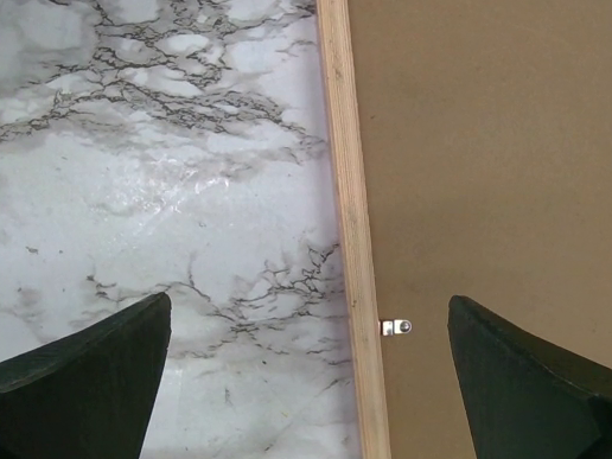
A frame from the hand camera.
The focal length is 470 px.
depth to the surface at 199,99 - 0.249 m
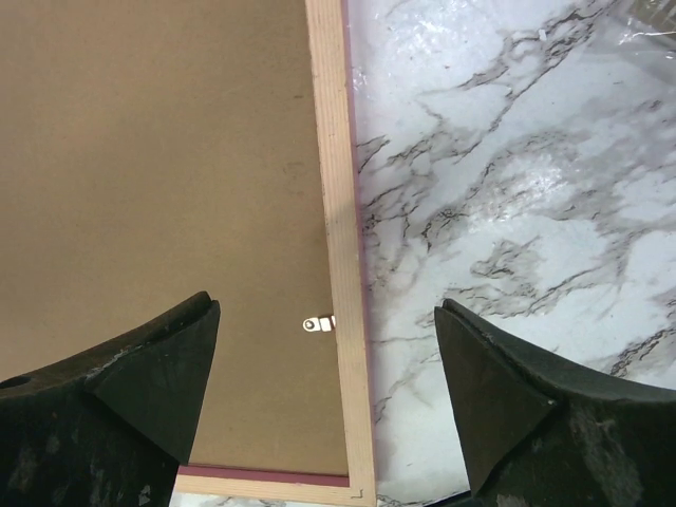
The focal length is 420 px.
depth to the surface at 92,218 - 0.229 m
